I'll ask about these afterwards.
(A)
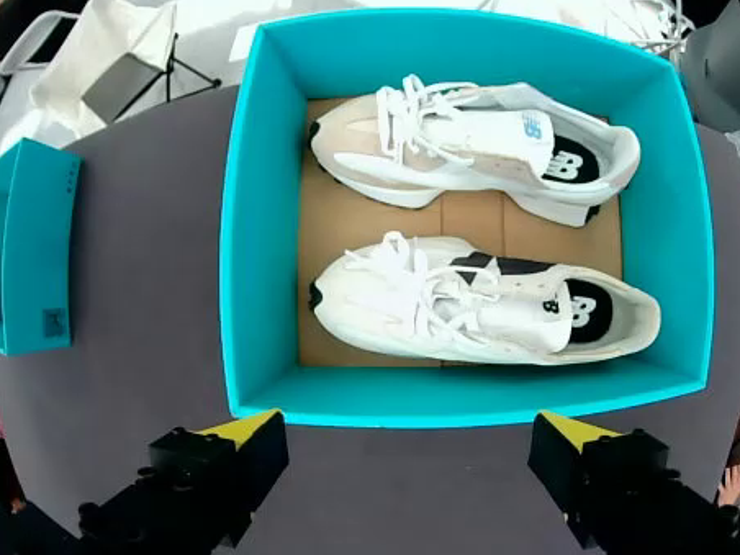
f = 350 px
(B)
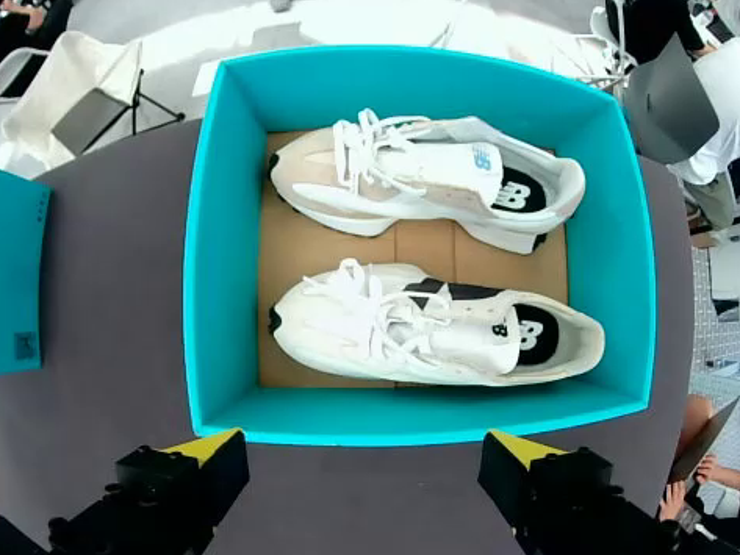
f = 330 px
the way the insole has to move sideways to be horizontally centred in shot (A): left.
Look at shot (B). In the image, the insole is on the right.
